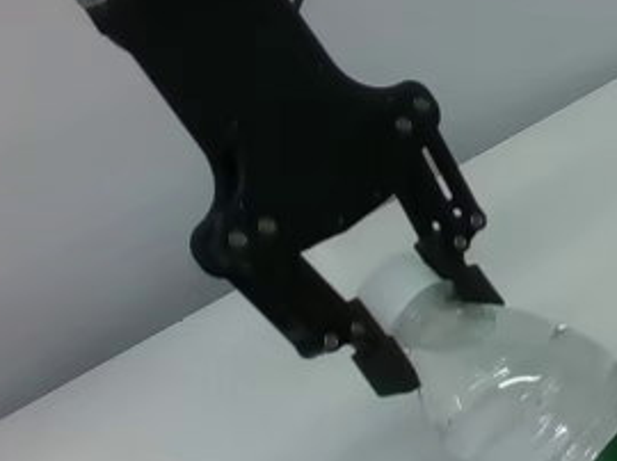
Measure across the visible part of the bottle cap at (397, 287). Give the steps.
Physical size ≈ 2.4 cm
Edges: (370, 311), (424, 264)
Size in the image = √((424 − 370)² + (311 − 264)²) = 72 px
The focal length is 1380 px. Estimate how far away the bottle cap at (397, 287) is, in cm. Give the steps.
Depth = focal length × physical size ÷ size in the image = 1380 × 2.4 ÷ 72 = 46.0 cm
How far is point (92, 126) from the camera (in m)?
0.80
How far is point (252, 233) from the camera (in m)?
0.41
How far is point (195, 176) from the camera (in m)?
0.83
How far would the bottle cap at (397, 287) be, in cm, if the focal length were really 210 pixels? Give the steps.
Depth = focal length × physical size ÷ size in the image = 210 × 2.4 ÷ 72 = 7.0 cm
